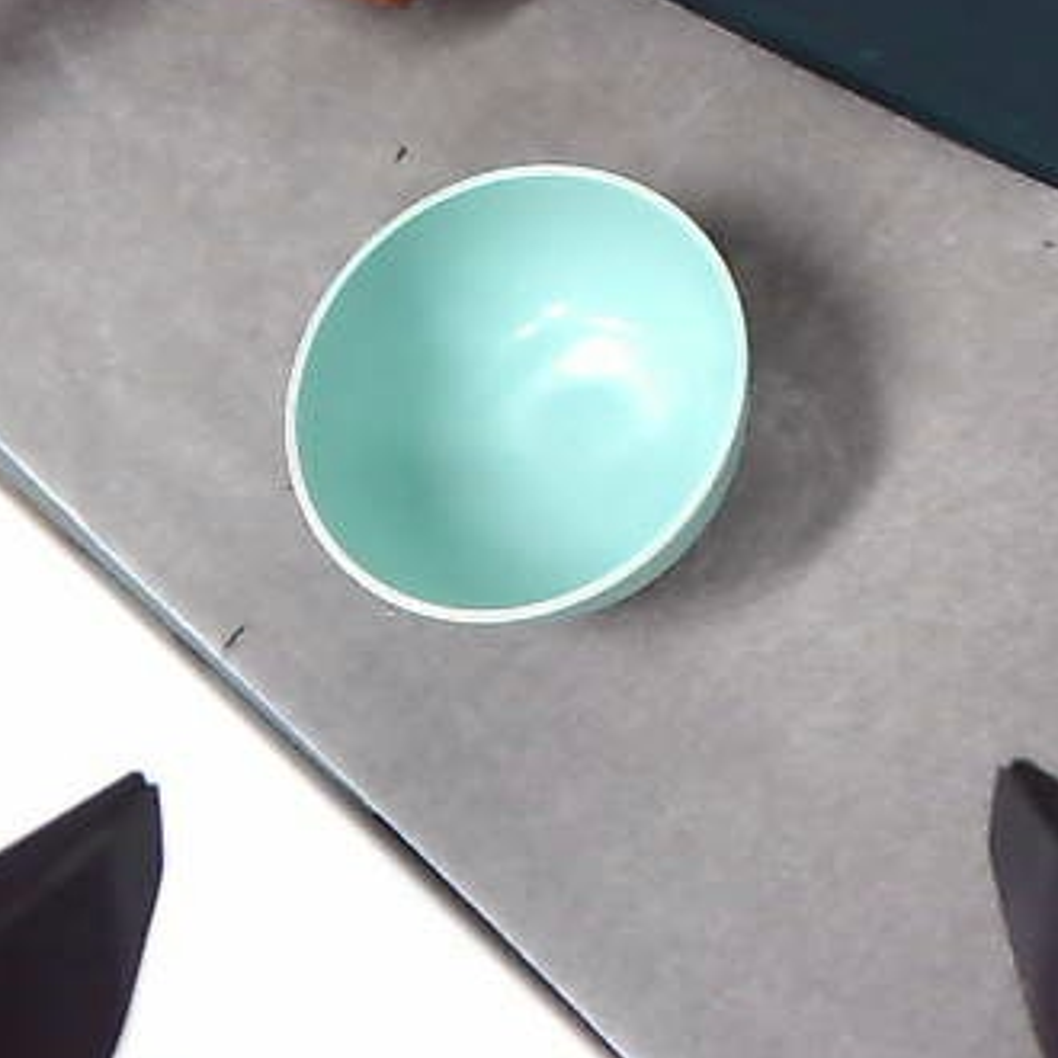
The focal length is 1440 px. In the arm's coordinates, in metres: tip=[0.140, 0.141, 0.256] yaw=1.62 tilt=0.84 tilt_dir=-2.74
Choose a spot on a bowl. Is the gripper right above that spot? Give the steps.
Bowl: pixel (517, 392)
Spot straight below the gripper: (946, 982)
Offset right in the picture ≈ -0.100 m
Offset up in the picture ≈ 0.155 m
Picture right, in the arm's axes = (cos(yaw), sin(yaw)) = (cos(1.62), sin(1.62)) = (-0.049, 0.999)
Picture up, in the arm's axes = (-sin(yaw), cos(yaw)) = (-0.999, -0.049)
Move = offset right · picture right + offset up · picture up = -0.100 · (-0.049, 0.999) + 0.155 · (-0.999, -0.049) = (-0.150, -0.107) m
Goal = tip + move = (0.140, 0.141) + (-0.150, -0.107) = (-0.010, 0.034) m
Distance to move = √((-0.150)² + (-0.107)²) = 0.184 m
Lined up (within 0.02 m)? 0.184 ≥ 0.02, so no
